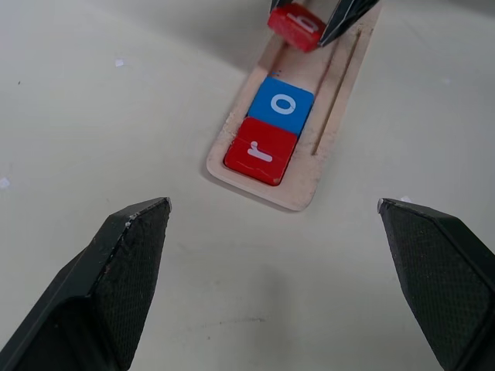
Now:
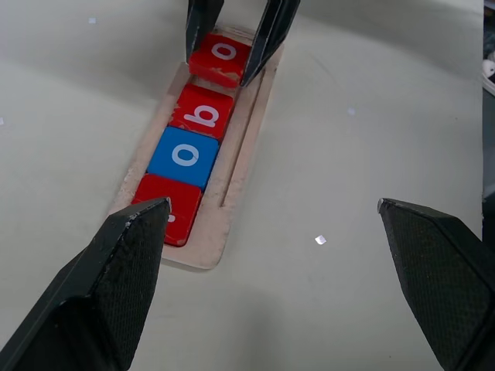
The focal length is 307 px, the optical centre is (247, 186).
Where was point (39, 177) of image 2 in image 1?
[151, 114]
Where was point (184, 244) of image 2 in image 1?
[278, 184]
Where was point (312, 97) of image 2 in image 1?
[407, 60]
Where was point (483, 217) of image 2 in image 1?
out of view
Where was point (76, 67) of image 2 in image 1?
[183, 20]
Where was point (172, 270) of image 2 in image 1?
[265, 208]
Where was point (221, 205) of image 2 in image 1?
[314, 154]
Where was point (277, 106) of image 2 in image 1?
[371, 66]
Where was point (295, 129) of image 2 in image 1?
[389, 90]
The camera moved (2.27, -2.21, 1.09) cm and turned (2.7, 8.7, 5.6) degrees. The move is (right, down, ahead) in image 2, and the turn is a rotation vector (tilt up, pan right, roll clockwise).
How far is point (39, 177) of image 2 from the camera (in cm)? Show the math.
Match in image 1: (151, 114)
Lens distortion: small
Corrected for the turn = (151, 114) rotated by (-2.7, -8.7, -5.6) degrees = (92, 138)
Shift in x = 92 - 39 = 53 px
Pixels from centre = 92 - 247 = -155 px
Depth = (focal length · move right - pixels from centre · move ahead) / shift = (307 · 2.27 - (-155) · 1.09) / 53 = (696.89 - (-168.95)) / 53 = 865.84 / 53 = 16.3 cm
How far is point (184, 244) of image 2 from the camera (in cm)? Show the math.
Match in image 1: (278, 184)
Lens distortion: small
Corrected for the turn = (278, 184) rotated by (-2.7, -8.7, -5.6) degrees = (232, 198)
Shift in x = 232 - 184 = 48 px
Pixels from centre = 232 - 247 = -15 px
Depth = (focal length · move right - pixels from centre · move ahead) / shift = (307 · 2.27 - (-15) · 1.09) / 48 = (696.89 - (-16.35)) / 48 = 713.24 / 48 = 14.9 cm
